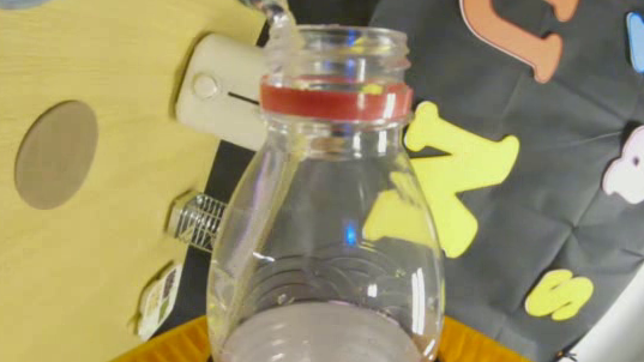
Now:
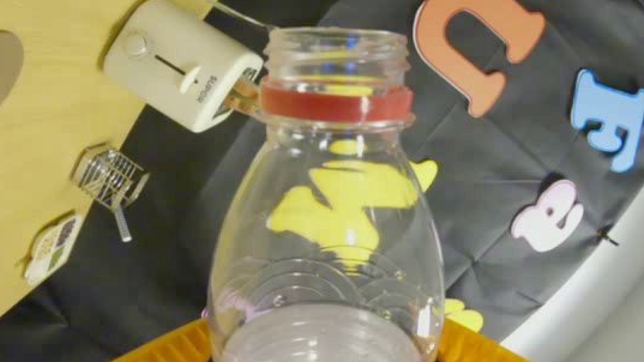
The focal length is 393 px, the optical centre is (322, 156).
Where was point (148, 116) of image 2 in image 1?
[224, 152]
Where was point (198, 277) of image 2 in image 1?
hidden
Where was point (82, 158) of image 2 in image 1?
[172, 210]
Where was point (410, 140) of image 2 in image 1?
[486, 119]
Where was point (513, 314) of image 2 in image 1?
[621, 273]
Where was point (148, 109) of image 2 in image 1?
[223, 145]
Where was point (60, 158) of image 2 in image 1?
[152, 215]
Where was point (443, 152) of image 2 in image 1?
[521, 125]
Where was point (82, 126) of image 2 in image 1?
[166, 179]
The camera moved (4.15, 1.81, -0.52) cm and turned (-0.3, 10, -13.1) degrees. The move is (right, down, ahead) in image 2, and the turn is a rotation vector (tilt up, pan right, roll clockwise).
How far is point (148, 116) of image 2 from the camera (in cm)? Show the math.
Same point in image 1: (224, 152)
Lens distortion: too large to triangulate
Depth ≈ 76.4 cm
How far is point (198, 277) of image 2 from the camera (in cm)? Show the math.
Same point in image 1: hidden, so can't triangulate
Depth ≈ 89.9 cm
